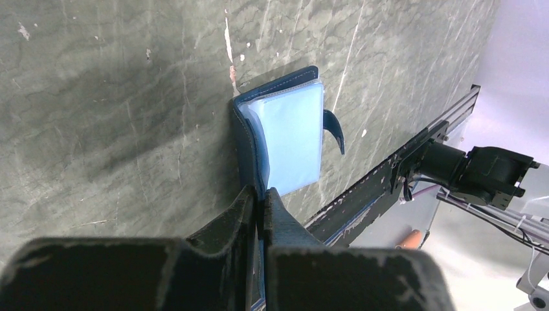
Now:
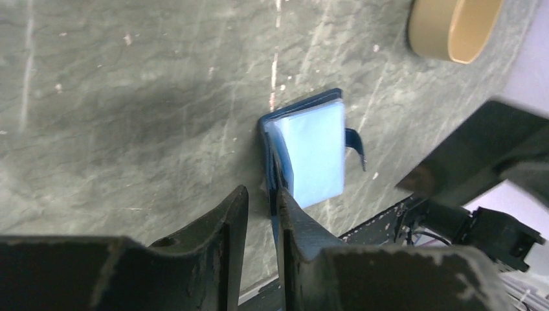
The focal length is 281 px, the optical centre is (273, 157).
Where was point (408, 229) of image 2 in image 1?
[403, 179]
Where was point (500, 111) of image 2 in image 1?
moved
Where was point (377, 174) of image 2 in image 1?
[365, 131]
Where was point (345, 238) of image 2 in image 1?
[340, 200]
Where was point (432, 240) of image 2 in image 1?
[428, 187]
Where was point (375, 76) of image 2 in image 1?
[351, 25]
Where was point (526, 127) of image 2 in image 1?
moved
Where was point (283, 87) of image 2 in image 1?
[242, 57]
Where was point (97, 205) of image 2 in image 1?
[51, 227]
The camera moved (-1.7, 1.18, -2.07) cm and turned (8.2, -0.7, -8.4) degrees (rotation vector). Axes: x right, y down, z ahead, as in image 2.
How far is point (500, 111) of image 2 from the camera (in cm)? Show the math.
Match in image 1: it moved, so can't triangulate
Estimated depth ≈ 13.8 cm
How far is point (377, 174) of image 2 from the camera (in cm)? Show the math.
Match in image 1: (365, 131)
Lens distortion: small
Without the rotation = (365, 131) rotated by (-8.2, 0.7, 8.4) degrees = (369, 185)
Shift in y = 185 - 174 = 11 px
Pixels from centre = 185 - 157 = 28 px
Depth = (focal length * move down - pixels from centre * move ahead) / shift = (281 * 1.18 - 28 * (-2.07)) / 11 = (331.58 - (-57.96)) / 11 = 389.54 / 11 = 35.4 cm
